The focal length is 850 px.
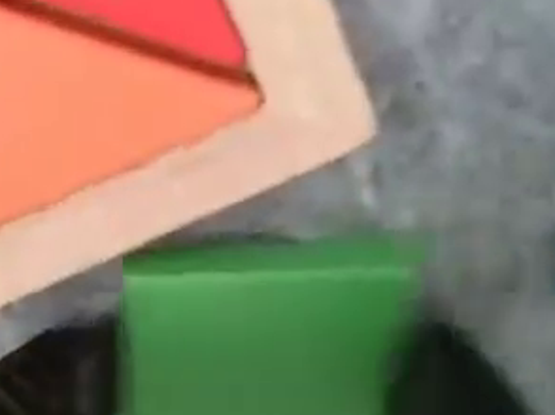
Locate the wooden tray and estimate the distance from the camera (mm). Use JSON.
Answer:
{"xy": [289, 34], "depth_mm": 91}

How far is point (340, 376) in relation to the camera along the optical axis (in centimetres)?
10.9

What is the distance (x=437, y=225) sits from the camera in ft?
0.37

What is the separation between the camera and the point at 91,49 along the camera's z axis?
0.291 feet

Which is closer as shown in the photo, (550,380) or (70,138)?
(70,138)

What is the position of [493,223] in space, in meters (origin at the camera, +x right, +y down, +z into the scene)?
(0.027, 0.002, 0.113)

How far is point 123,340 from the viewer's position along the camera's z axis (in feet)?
0.37

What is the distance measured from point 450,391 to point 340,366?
0.043 ft

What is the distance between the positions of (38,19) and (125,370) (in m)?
0.05

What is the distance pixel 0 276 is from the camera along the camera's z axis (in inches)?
3.83

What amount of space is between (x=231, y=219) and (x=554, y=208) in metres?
0.04

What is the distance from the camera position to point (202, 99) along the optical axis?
0.303 ft

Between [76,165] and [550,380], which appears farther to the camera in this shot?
[550,380]

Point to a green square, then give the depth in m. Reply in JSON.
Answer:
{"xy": [257, 357], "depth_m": 0.106}

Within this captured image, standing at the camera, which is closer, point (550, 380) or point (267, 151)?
point (267, 151)

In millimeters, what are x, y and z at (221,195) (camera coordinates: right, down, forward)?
(-6, -1, 97)

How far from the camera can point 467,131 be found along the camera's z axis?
10.7 cm

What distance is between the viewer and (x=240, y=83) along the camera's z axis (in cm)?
9.3
